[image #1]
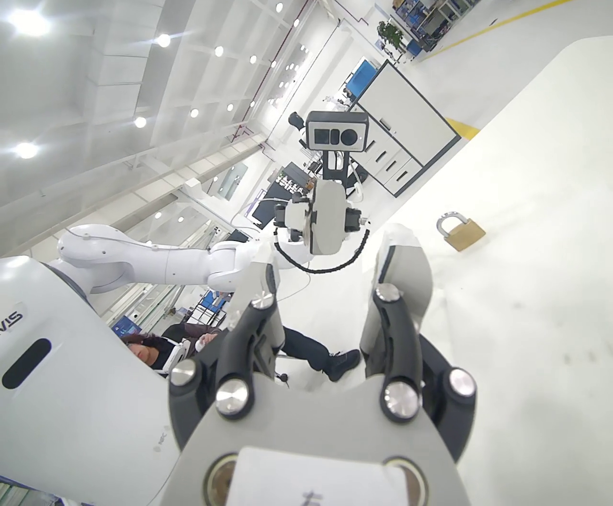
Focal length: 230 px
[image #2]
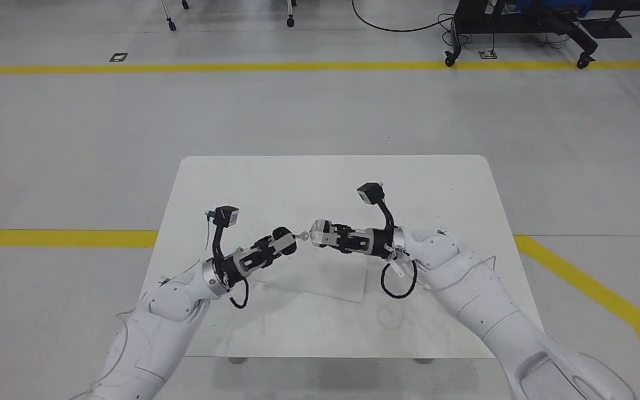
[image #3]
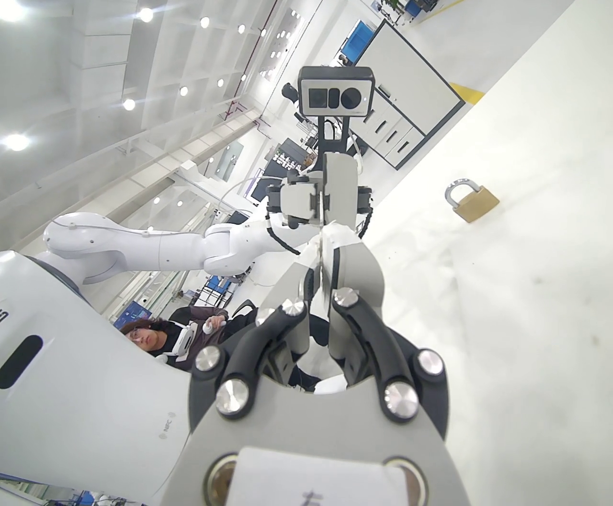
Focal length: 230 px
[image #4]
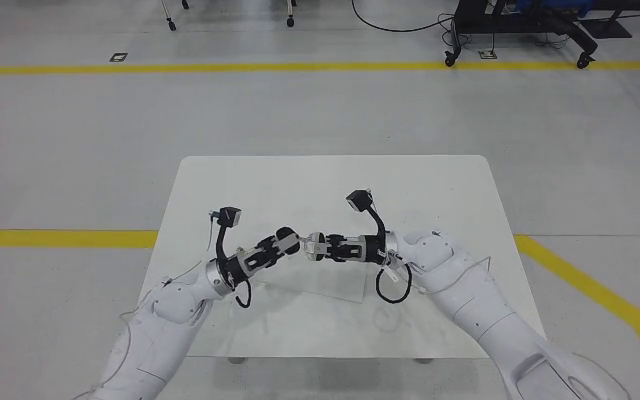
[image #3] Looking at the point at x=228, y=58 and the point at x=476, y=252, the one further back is the point at x=228, y=58.
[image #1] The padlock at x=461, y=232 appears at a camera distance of 31.6 centimeters.
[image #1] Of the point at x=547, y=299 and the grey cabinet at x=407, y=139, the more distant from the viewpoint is the grey cabinet at x=407, y=139.
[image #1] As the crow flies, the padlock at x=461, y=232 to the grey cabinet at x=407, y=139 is 183.6 centimeters.
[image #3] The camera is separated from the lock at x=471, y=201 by 28.5 centimeters.
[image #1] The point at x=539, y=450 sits 14.4 centimeters from the camera.
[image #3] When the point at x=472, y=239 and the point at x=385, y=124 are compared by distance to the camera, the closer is the point at x=472, y=239.
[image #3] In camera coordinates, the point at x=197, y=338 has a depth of 129.3 centimeters.
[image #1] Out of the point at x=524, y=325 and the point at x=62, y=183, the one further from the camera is the point at x=62, y=183.
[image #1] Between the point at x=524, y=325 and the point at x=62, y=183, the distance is 425.2 centimeters.
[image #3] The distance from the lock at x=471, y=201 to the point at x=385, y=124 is 182.1 centimeters.
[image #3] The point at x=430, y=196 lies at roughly 40.7 centimeters from the camera.
